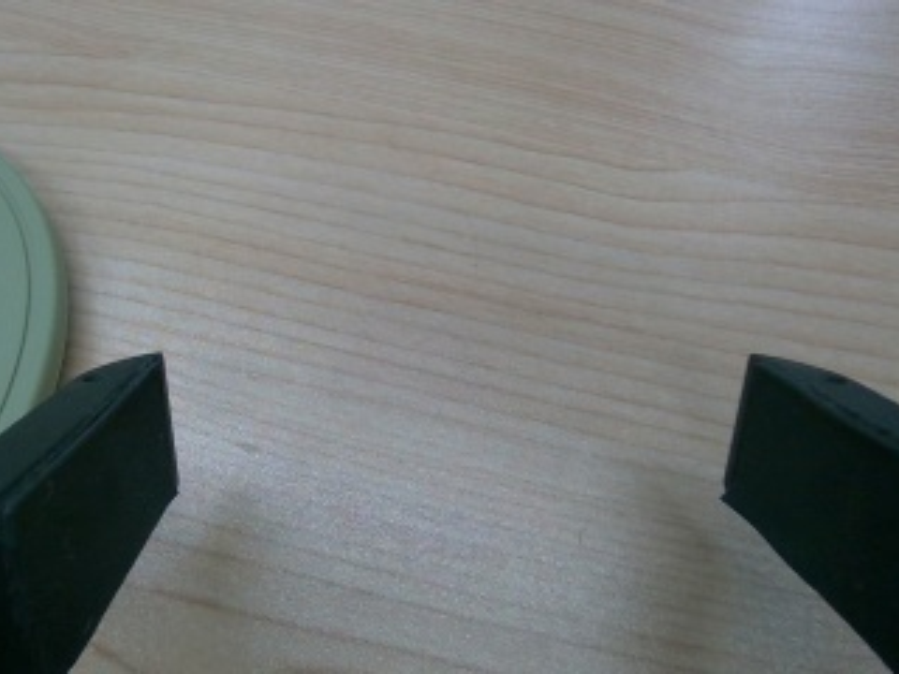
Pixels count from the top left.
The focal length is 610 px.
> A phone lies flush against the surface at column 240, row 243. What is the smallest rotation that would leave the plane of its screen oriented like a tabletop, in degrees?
0
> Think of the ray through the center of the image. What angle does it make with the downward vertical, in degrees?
30
